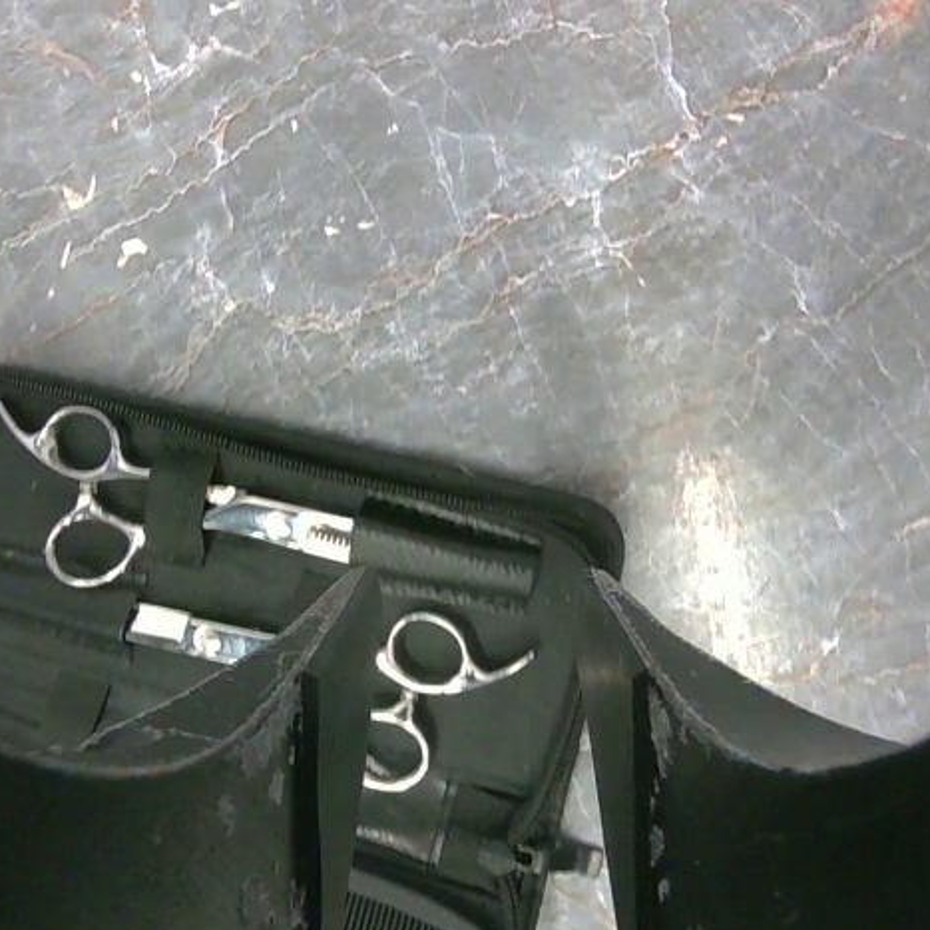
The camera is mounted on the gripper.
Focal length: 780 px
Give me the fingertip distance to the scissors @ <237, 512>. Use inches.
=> 4 in.
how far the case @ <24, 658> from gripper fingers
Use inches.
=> 7 in.
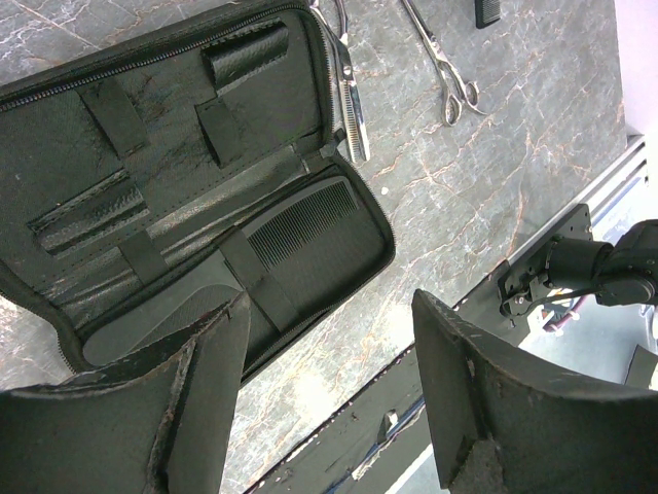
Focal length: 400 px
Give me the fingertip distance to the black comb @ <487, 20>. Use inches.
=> 15 in.
